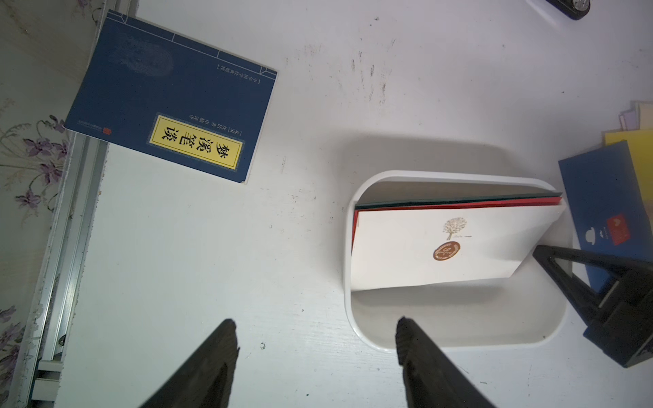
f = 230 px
Q: Suppose this picture is shown in a mirrored, selfie-style preview. Does the dark blue book appear on the right or left side of the cream envelope?
[A] left
[B] right
A: B
Q: If a right-to-left scan line sweeps across the photo, does it pass the gripper after or before the cream envelope?
[A] after
[B] before
A: A
Q: Which side edge, right or left, could the dark blue book reach with the shorter sideways trip?
[A] right
[B] left
A: B
Q: Which of the cream envelope or the dark blue book sits with a smaller gap to the image's lower border?
[A] the dark blue book
[B] the cream envelope
A: B
